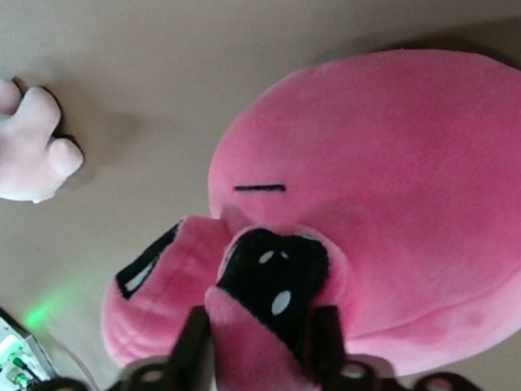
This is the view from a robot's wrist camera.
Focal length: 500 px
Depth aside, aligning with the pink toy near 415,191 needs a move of 2.1in to the right and 1.7in up.
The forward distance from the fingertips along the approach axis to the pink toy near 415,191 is 0.8in.
